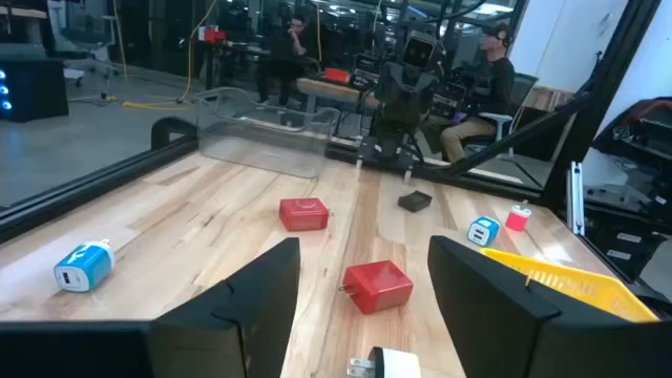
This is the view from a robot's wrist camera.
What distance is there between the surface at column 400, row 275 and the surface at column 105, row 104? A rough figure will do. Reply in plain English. Measured point to point, the surface at column 400, row 275 and the surface at column 105, row 104 are 4757 millimeters apart.
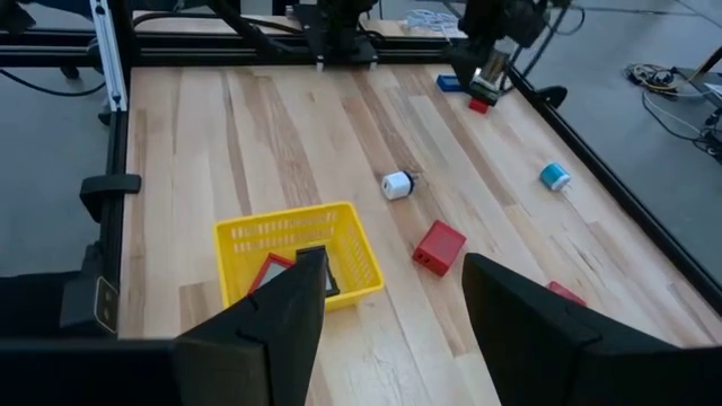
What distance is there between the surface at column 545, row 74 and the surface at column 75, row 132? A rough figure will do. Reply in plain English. Measured point to point, the surface at column 545, row 74 and the surface at column 75, row 132 are 3087 millimeters apart.
